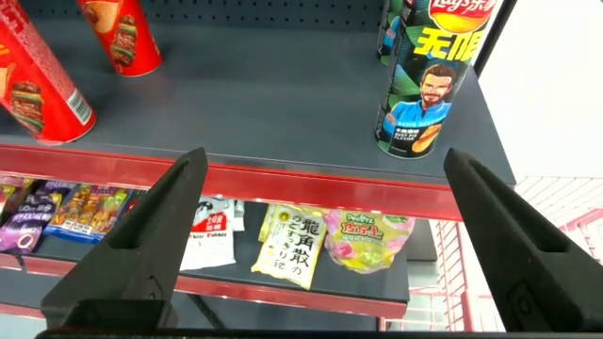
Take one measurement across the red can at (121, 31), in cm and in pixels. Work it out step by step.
Real size ≈ 5.9 cm
Endpoints: (101, 42), (145, 20)
Size in pixels = √((145 - 101)² + (42 - 20)²) = 49 px
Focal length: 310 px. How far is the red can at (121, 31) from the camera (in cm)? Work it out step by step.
Depth = focal length × real size / size in pixels = 310 × 5.9 / 49 = 37.3 cm
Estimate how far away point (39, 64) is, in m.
0.29
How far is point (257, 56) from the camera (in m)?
0.46
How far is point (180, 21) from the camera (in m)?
0.52
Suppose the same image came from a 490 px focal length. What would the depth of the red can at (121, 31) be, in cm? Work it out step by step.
Depth = focal length × real size / size in pixels = 490 × 5.9 / 49 = 59.0 cm
